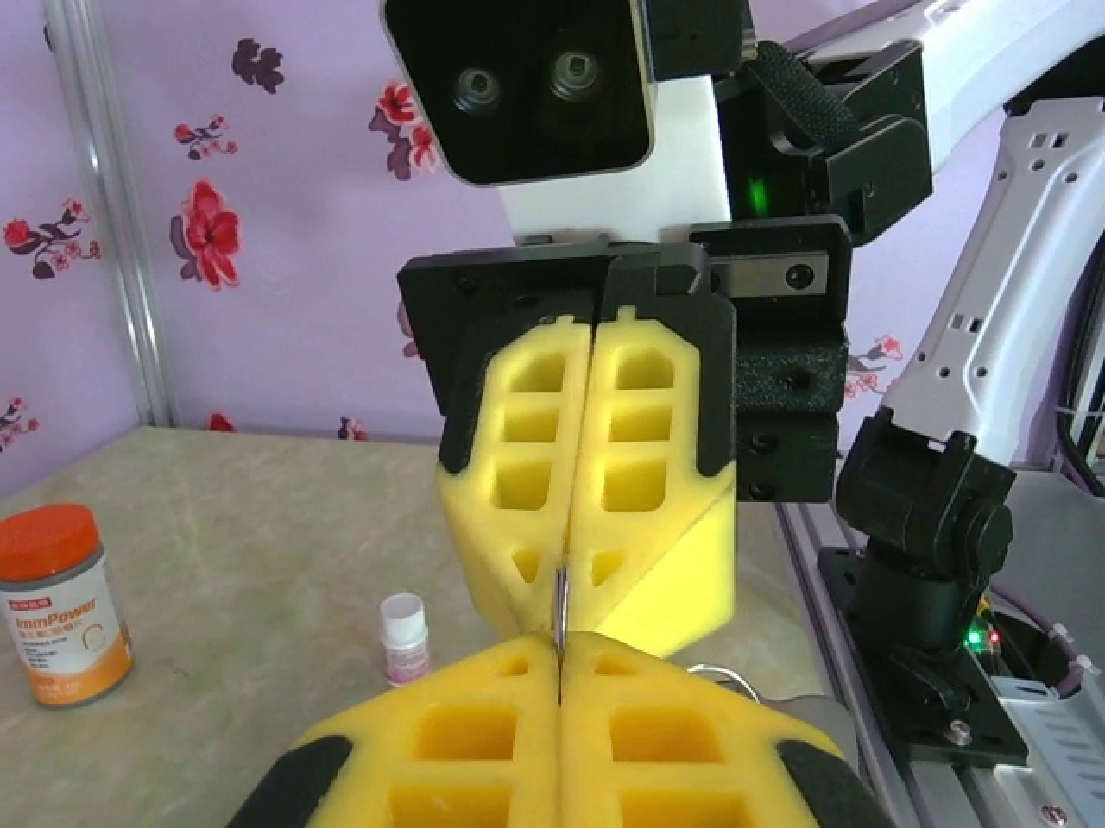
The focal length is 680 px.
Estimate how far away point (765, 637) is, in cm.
45.5
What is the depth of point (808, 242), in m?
0.14
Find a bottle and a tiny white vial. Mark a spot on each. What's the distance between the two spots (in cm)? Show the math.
Bottle: pixel (61, 606), depth: about 36.9 cm
Tiny white vial: pixel (403, 637), depth: about 39.7 cm
Difference across the image: about 18.4 cm
Depth difference = 39.7 - 36.9 = 2.8 cm
Total distance = sqrt(difference across the image^2 + depth difference^2) = sqrt(18.4^2 + 2.8^2) = 18.6 cm
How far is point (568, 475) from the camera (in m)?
0.11
